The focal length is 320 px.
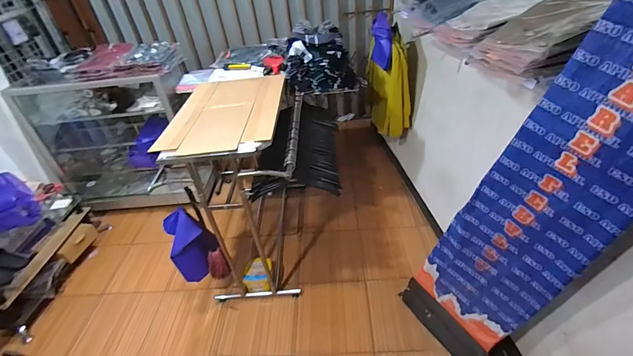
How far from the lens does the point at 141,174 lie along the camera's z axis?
2561mm

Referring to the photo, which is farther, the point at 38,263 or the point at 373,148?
the point at 373,148

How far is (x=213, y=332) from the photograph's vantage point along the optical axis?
1.692m

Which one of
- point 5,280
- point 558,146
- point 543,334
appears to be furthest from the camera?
point 5,280

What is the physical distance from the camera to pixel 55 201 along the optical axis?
7.082 ft

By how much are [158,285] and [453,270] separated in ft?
5.745

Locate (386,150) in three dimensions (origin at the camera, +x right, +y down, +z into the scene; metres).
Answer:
(0.587, -0.230, 2.725)

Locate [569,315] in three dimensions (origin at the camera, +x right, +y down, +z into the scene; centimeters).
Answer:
(93.4, 50.7, 119.9)

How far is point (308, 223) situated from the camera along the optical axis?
2.245 m

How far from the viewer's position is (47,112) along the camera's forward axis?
86.78 inches

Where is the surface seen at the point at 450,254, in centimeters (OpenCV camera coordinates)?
(58.1, 33.1, 140.1)

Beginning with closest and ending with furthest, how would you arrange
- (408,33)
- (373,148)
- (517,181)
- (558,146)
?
(558,146) < (517,181) < (408,33) < (373,148)

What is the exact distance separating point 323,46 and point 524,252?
5.110 ft

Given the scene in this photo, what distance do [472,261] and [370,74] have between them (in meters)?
1.561

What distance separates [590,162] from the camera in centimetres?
89.3

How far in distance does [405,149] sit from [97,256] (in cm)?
231.7

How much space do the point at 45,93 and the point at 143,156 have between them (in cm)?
76.3

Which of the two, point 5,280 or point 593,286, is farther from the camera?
point 5,280

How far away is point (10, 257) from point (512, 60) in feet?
7.963

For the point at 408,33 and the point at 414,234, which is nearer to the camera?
the point at 414,234

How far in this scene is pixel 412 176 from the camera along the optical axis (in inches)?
94.13

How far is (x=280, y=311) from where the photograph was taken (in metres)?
1.764

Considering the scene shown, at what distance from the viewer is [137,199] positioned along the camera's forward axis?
2421 mm
